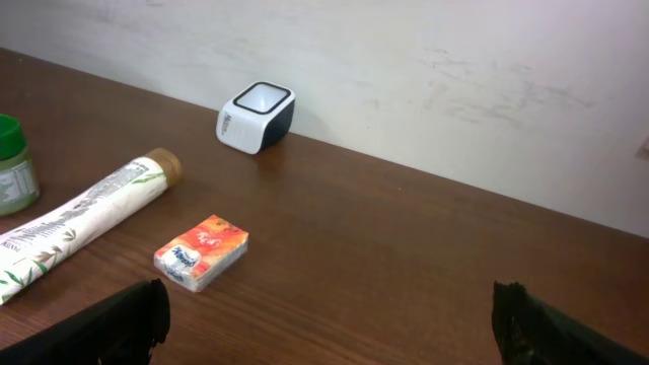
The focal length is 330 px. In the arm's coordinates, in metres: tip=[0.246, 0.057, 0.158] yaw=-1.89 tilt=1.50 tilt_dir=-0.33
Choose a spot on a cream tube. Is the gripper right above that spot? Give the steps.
Cream tube: pixel (46, 239)
Going straight down, the gripper lands: below the image
Error right in the image ≈ -0.211 m
Error up in the image ≈ 0.147 m
Image right, in the arm's axes = (cos(yaw), sin(yaw)) = (cos(-1.89), sin(-1.89)) = (-0.314, -0.949)
Image up, in the arm's axes = (-sin(yaw), cos(yaw)) = (0.949, -0.314)
Move = error right * image right + error up * image up = -0.211 * (-0.314, -0.949) + 0.147 * (0.949, -0.314) = (0.206, 0.154) m
Target = tip + move = (0.246, 0.057) + (0.206, 0.154) = (0.452, 0.211) m
Length of the move = sqrt(0.206^2 + 0.154^2) = 0.257 m
Lined up (within 0.02 m)? 0.257 >= 0.02, so no
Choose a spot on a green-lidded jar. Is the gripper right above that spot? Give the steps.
Green-lidded jar: pixel (18, 184)
Going straight down, the gripper lands: below the image
Error right in the image ≈ -0.279 m
Error up in the image ≈ 0.209 m
Image right, in the arm's axes = (cos(yaw), sin(yaw)) = (cos(-1.89), sin(-1.89)) = (-0.314, -0.949)
Image up, in the arm's axes = (-sin(yaw), cos(yaw)) = (0.949, -0.314)
Move = error right * image right + error up * image up = -0.279 * (-0.314, -0.949) + 0.209 * (0.949, -0.314) = (0.286, 0.199) m
Target = tip + move = (0.246, 0.057) + (0.286, 0.199) = (0.532, 0.256) m
Length of the move = sqrt(0.286^2 + 0.199^2) = 0.348 m
Lined up (within 0.02 m)? 0.348 >= 0.02, so no
